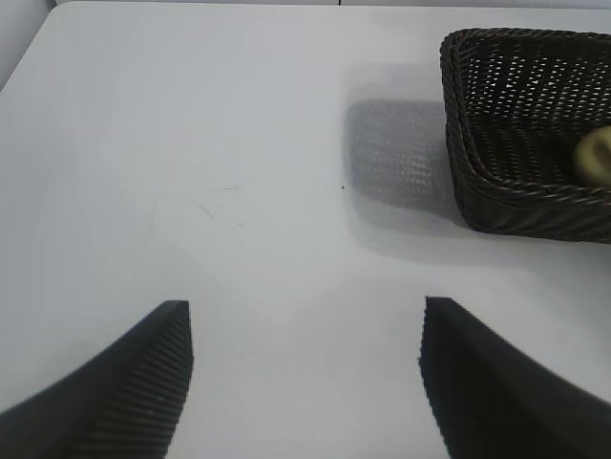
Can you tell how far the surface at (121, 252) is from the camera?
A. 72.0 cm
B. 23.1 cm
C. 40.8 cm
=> C.
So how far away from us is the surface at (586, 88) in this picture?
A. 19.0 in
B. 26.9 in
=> A.
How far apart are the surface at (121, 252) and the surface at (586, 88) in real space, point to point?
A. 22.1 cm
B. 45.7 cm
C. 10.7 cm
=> B.
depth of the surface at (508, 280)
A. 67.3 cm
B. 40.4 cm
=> B.
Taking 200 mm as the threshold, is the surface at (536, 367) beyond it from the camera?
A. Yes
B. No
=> B.
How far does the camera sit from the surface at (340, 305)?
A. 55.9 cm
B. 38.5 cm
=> B.
